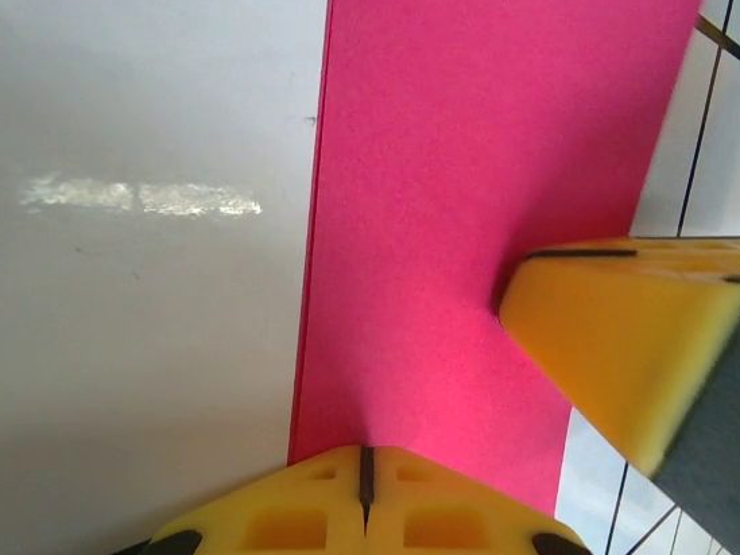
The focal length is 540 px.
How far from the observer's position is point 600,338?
94 millimetres

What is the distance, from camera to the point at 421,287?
96mm

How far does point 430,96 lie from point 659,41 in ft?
0.292

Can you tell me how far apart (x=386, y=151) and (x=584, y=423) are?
120mm

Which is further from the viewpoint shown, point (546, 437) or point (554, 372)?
point (546, 437)

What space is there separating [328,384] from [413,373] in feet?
0.067

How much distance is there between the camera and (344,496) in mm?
73

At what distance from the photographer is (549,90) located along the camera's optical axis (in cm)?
11.0

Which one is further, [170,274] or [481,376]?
[481,376]

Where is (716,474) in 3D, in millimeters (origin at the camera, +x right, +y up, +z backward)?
(56, -32, -86)

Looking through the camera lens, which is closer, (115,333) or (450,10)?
(115,333)

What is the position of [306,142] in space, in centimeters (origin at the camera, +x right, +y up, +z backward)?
(-0.9, 1.8, -7.2)

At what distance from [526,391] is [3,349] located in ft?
0.365

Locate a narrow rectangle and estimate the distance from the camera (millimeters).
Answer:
(468, 194), 99 millimeters

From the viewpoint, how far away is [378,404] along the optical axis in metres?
0.095

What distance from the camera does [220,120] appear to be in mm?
63

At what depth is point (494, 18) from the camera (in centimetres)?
9.3

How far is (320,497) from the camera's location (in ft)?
0.237
